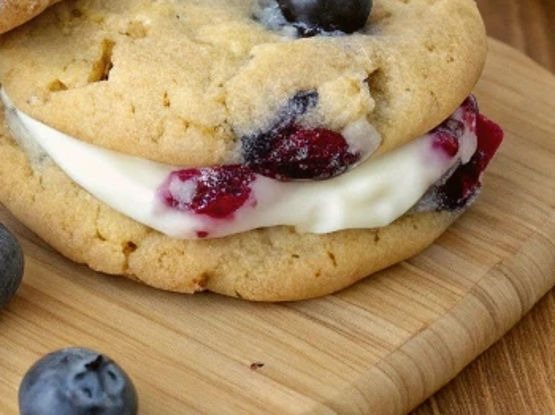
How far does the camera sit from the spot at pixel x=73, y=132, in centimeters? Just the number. 37.7
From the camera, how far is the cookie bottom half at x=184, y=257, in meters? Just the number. 0.377
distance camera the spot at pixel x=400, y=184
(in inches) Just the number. 14.9
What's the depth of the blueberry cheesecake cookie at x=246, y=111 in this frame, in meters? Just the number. 0.371
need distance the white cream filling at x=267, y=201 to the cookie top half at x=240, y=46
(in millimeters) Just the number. 20
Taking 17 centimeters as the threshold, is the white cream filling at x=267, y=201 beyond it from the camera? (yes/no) yes
